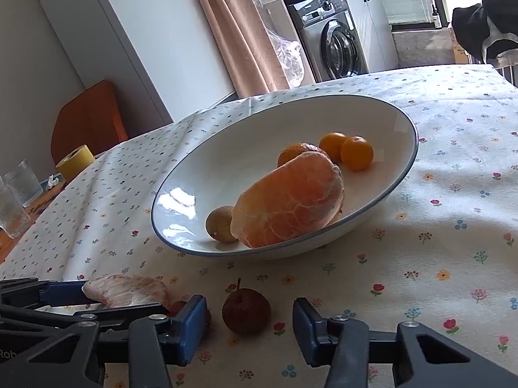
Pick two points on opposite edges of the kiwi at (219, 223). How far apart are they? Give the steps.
Physical span ≈ 2.3 cm
Edges: (218, 208), (222, 242)
Apparent span = √((222 − 218)² + (242 − 208)²) = 34 px
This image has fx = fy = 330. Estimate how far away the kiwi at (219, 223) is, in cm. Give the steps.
Distance from the camera = focal length × physical span ÷ apparent span = 330 × 2.3 ÷ 34 = 22.3 cm
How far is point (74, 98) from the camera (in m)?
1.156
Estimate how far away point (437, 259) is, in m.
0.149
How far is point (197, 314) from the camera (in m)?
0.112
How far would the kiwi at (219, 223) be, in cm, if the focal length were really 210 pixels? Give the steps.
Distance from the camera = focal length × physical span ÷ apparent span = 210 × 2.3 ÷ 34 = 14.2 cm
